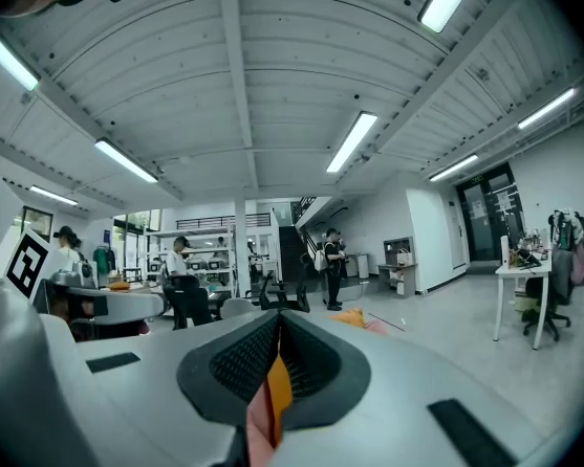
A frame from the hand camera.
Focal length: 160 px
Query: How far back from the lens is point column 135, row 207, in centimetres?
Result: 304.4
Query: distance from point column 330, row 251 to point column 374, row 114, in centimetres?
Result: 245.5
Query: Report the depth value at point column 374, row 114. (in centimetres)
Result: 130.6
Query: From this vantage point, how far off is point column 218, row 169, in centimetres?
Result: 265.8
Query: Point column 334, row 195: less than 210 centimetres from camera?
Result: no
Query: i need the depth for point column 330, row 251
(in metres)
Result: 3.181
